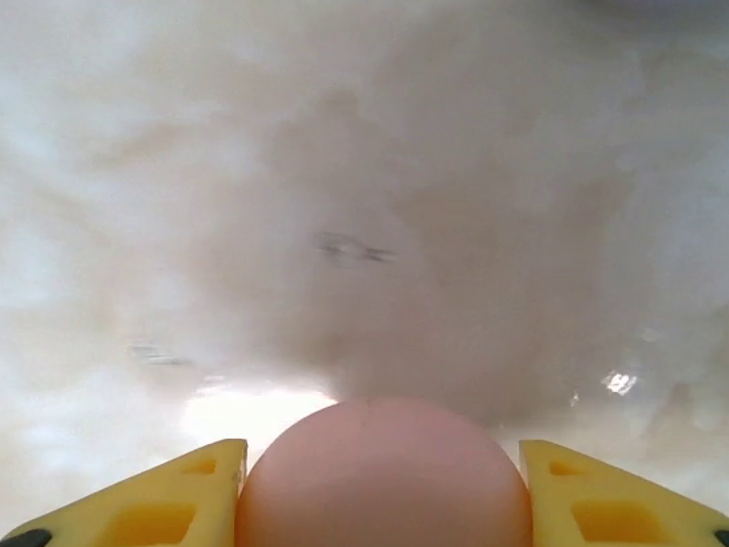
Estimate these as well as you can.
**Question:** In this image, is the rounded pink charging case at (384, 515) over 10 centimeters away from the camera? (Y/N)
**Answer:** N.

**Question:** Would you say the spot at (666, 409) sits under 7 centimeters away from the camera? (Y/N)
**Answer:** N.

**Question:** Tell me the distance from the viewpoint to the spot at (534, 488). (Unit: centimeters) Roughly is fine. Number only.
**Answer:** 8

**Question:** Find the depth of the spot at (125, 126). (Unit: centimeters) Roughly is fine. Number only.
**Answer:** 11

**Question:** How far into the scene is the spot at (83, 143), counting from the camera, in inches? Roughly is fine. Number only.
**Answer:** 4

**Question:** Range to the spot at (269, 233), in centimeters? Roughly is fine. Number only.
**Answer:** 11

